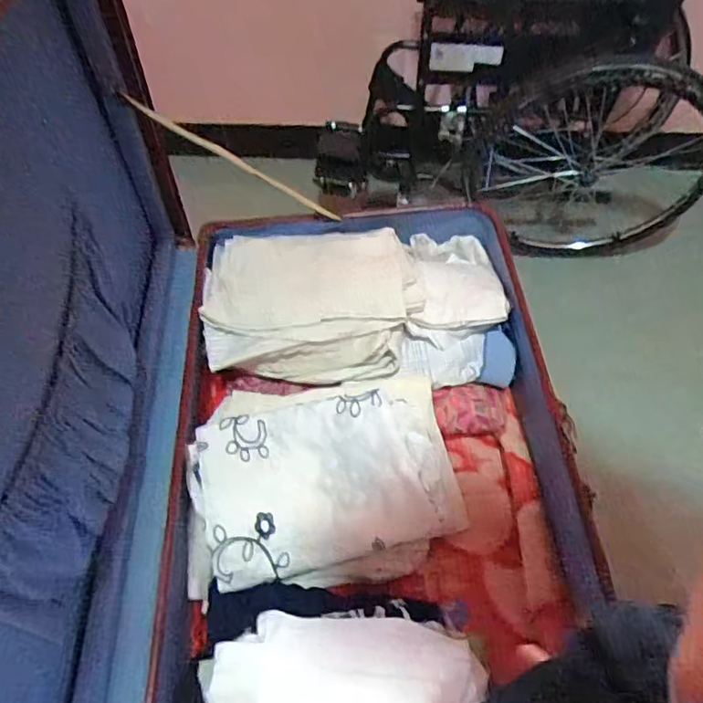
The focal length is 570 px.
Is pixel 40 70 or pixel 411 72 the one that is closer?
pixel 40 70

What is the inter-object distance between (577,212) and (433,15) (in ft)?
2.167

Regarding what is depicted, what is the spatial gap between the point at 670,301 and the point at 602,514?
2.339 ft

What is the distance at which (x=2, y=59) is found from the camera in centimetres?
56.0

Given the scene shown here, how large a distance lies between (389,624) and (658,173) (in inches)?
51.77

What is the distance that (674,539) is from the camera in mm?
1242

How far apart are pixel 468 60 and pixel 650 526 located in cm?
109.3

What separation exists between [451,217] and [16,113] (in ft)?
1.832

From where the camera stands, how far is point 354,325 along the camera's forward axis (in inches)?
28.61

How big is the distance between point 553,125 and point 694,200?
430 mm

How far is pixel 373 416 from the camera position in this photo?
65.4 centimetres

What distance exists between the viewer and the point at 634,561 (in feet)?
4.025

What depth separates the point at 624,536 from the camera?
49.69 inches

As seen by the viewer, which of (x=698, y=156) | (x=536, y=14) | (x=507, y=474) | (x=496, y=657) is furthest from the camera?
(x=698, y=156)

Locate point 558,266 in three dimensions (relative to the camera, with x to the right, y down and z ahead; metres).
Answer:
(0.577, -0.238, 1.591)

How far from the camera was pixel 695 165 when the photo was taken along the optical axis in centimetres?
141.5

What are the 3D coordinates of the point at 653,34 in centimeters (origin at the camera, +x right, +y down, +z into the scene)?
(61.1, -64.2, 115.3)

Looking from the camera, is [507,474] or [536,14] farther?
[536,14]

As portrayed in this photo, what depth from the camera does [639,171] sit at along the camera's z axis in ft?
4.556

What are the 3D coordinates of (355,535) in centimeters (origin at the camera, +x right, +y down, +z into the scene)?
(0.5, 20.2, 62.5)

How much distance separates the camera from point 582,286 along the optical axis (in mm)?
1612

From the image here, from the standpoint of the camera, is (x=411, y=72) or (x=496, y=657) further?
(x=411, y=72)

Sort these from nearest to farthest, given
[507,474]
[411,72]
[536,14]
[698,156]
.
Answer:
[507,474] → [536,14] → [698,156] → [411,72]
